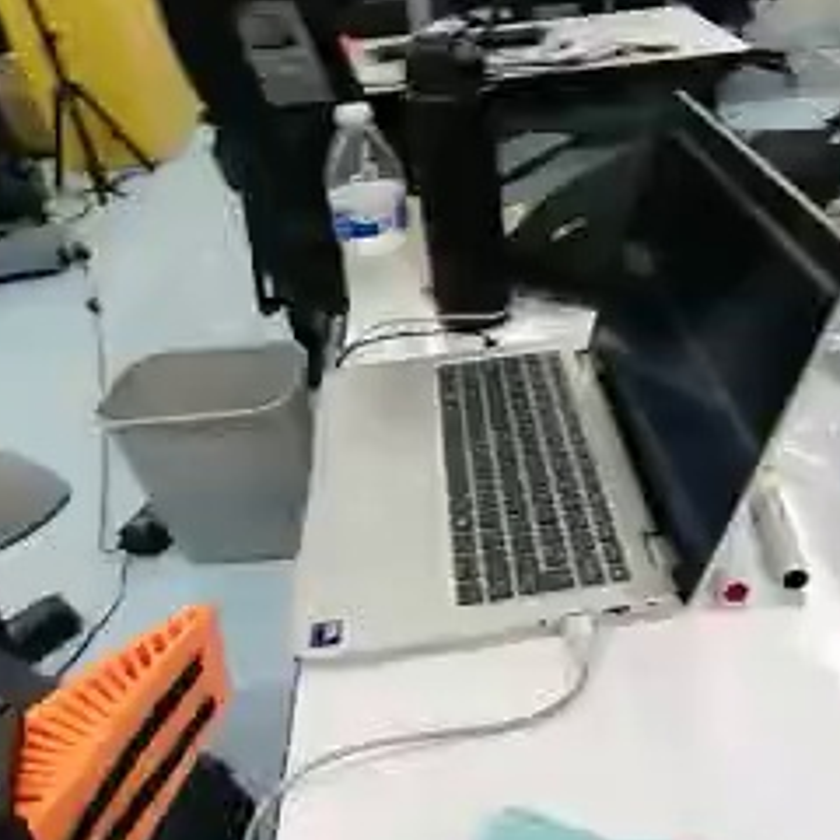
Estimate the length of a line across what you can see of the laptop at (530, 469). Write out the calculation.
True size ≈ 35.4 cm
Endpoints: (311, 656), (824, 221)
Size in the image = √((824 - 311)² + (656 - 221)²) = 673 px
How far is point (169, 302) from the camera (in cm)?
264.5
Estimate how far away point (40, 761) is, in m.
0.129
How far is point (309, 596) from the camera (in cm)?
49.8
